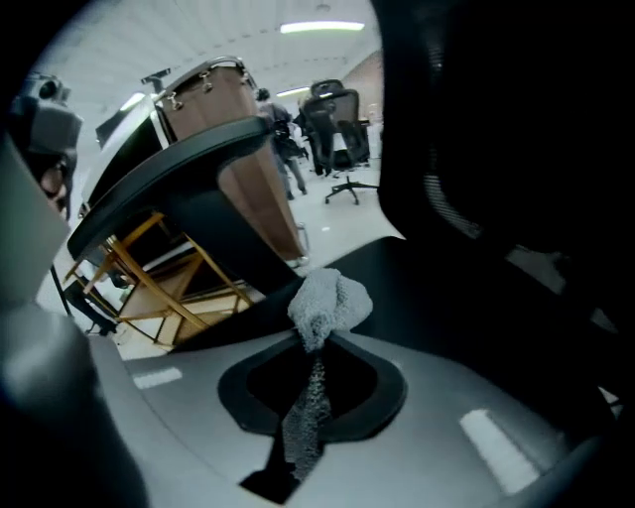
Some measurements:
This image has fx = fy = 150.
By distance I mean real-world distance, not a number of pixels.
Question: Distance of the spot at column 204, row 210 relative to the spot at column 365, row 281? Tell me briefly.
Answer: 19.1 centimetres or so.

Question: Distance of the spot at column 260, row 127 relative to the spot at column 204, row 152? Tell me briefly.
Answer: 5.0 centimetres or so.

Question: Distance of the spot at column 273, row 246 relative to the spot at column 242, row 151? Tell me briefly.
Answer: 62.5 centimetres or so.

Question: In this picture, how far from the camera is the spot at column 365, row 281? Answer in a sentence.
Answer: The depth is 17.3 centimetres.

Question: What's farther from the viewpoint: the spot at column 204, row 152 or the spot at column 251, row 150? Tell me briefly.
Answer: the spot at column 251, row 150

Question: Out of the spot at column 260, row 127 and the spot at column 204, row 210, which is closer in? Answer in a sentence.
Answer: The closer one is the spot at column 260, row 127.

